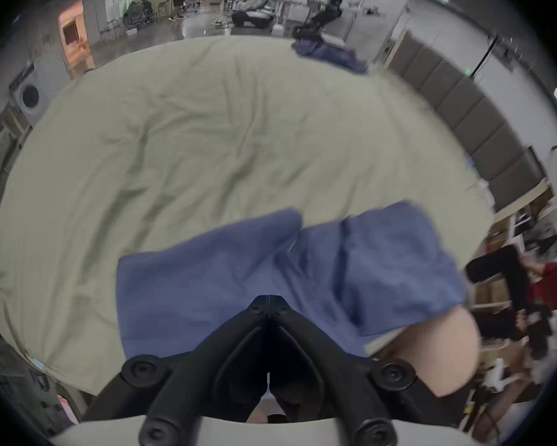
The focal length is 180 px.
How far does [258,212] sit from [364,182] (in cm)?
18.1

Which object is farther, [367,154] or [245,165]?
[367,154]

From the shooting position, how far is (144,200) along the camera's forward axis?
215 mm

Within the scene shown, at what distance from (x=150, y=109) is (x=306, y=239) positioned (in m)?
0.48

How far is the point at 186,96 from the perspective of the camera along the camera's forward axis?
349 millimetres

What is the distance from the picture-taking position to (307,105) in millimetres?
361

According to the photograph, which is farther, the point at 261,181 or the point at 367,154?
the point at 367,154

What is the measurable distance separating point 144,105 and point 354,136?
53.5cm

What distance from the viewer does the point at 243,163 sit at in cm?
25.7

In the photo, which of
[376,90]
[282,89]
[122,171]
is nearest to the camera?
[122,171]

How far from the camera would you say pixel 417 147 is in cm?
36.1

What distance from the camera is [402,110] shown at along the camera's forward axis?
1.525 feet

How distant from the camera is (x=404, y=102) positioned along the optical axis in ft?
1.69

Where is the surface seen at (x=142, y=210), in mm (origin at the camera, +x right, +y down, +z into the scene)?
(-190, -17, 207)

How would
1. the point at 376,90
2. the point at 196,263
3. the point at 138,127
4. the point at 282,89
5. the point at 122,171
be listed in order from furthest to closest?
the point at 376,90
the point at 282,89
the point at 138,127
the point at 122,171
the point at 196,263

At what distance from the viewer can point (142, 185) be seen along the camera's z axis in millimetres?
225

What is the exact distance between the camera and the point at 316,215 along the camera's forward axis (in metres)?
0.23

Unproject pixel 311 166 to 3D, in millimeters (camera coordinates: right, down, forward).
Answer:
(51, -88, 271)

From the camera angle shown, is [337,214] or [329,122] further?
[329,122]

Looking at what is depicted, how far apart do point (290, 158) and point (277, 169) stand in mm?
33

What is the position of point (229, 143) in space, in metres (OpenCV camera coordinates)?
(-0.080, -0.132, 0.275)

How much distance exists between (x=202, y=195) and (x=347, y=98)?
0.48 metres

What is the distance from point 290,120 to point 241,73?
0.31 meters
